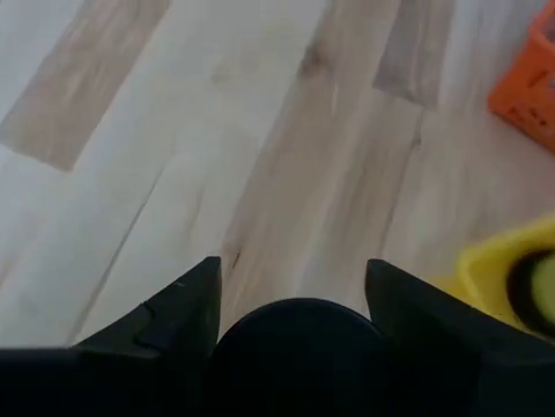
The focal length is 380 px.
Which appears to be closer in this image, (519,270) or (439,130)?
(519,270)

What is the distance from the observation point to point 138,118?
201 mm

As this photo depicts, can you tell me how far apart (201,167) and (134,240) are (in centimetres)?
5.0

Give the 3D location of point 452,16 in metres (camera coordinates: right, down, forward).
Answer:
(0.112, -0.122, 0.245)

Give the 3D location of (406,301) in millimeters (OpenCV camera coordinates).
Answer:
(28, 20, 83)

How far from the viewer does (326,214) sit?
197mm

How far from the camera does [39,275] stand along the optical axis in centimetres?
17.3

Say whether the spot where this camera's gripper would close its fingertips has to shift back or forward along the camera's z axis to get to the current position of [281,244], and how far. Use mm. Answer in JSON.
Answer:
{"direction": "forward", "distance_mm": 81}

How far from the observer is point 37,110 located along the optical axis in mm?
196

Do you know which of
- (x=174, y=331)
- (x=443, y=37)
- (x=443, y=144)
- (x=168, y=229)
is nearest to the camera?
(x=174, y=331)

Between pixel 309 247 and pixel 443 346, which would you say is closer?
pixel 443 346

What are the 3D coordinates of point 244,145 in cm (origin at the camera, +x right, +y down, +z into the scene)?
(-1.8, -3.4, 20.3)

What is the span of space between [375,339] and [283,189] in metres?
0.120

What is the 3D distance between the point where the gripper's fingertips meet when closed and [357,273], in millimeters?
89

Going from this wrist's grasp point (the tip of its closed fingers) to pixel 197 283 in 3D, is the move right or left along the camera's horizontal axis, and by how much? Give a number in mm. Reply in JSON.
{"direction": "left", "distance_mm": 24}

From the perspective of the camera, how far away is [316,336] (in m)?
0.086

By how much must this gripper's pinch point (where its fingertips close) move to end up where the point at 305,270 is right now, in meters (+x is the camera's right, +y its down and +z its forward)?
(0.008, 0.011, 0.079)

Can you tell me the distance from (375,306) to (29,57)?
0.737ft

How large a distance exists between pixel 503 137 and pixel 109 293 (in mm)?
231

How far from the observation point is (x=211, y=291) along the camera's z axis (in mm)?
86

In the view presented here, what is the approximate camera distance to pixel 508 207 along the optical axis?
21.0 cm

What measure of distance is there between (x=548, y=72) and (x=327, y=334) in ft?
0.576

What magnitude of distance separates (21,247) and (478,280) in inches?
8.95

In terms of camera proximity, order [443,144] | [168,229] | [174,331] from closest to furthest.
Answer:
[174,331] < [168,229] < [443,144]

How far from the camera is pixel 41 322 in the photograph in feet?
0.547

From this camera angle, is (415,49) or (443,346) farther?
(415,49)

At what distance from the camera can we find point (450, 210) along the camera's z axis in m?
0.206
